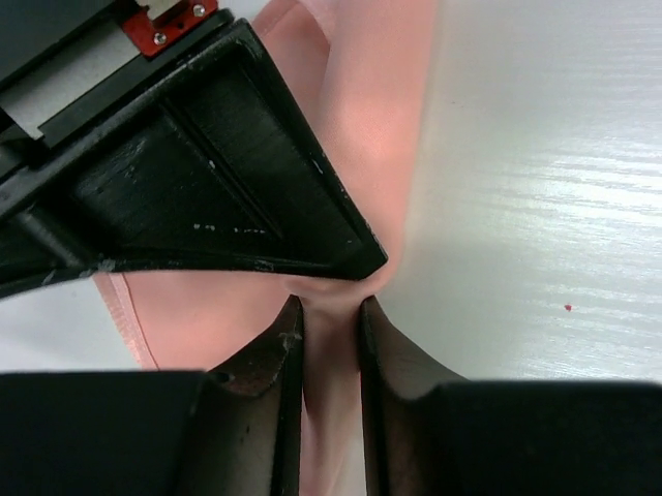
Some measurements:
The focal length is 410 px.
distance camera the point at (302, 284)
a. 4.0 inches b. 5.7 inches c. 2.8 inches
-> b
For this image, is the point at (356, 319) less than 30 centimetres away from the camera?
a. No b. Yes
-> b
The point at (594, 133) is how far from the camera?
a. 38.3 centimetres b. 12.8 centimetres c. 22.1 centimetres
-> b
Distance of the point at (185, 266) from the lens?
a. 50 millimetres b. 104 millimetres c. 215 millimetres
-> b
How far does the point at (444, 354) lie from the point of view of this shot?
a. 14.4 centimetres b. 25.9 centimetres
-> a
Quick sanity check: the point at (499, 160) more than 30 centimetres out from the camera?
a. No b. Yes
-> a
